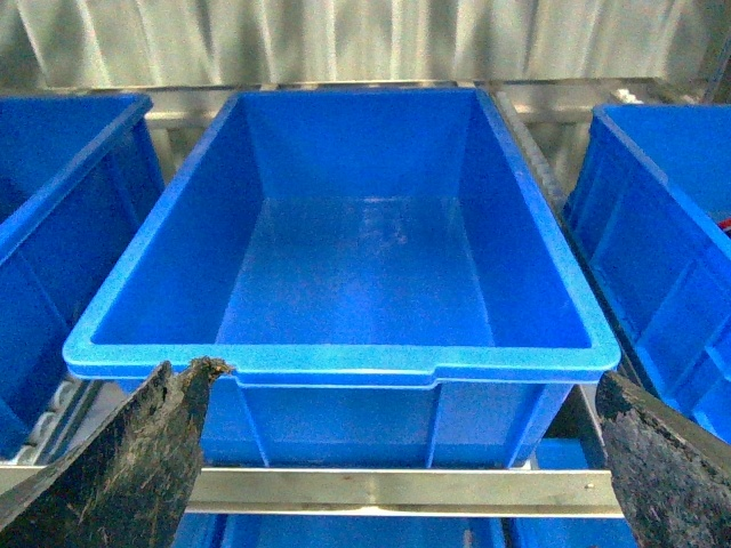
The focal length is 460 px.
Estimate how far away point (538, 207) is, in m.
0.426
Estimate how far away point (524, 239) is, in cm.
43.3
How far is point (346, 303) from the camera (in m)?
0.583
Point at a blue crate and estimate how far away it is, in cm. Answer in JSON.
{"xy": [359, 246], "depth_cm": 67.7}
